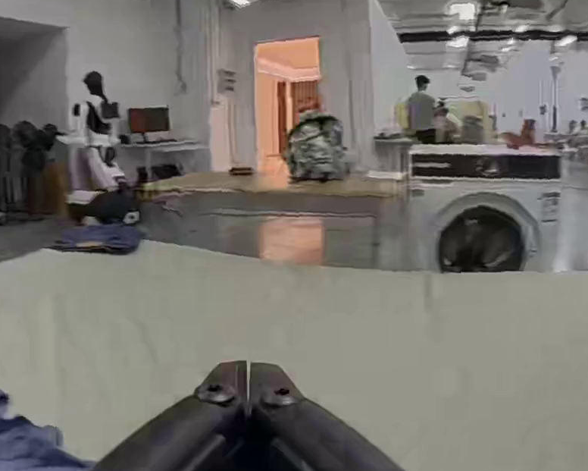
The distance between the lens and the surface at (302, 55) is 262.2 in.
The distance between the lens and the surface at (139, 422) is 20.2 in.
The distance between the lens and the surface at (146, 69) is 230.0 in.
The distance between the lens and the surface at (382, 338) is 29.9 in.
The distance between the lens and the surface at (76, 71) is 184.4 in.
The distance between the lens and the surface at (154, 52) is 235.4 in.
